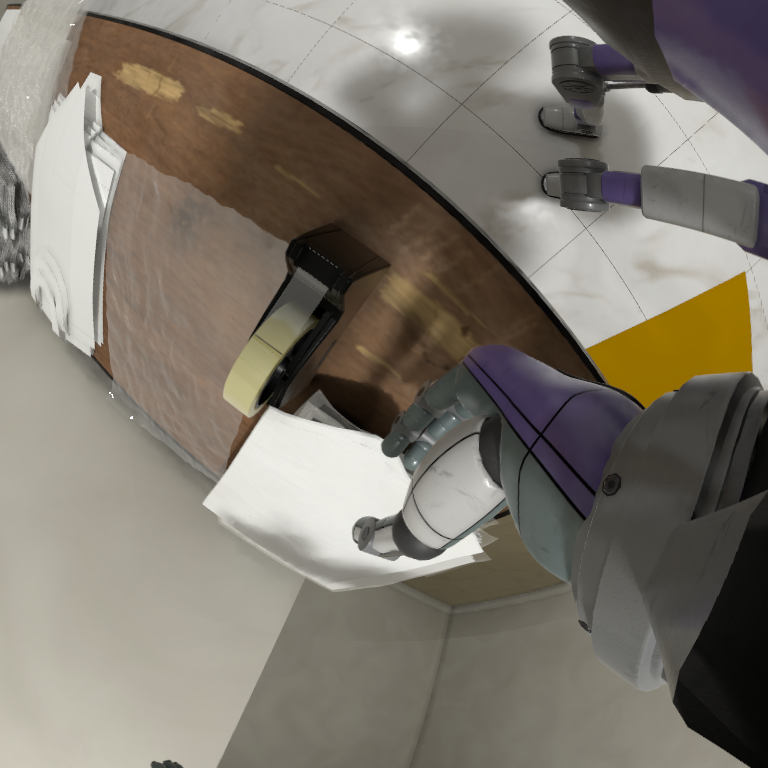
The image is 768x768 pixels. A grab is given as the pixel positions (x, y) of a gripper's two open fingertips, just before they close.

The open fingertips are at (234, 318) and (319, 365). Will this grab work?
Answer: Yes

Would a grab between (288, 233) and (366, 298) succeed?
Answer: No

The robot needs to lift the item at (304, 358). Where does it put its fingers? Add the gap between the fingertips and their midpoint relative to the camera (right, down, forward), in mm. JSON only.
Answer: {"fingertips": [[243, 311], [310, 371]], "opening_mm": 63, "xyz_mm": [-73, -29, 212]}

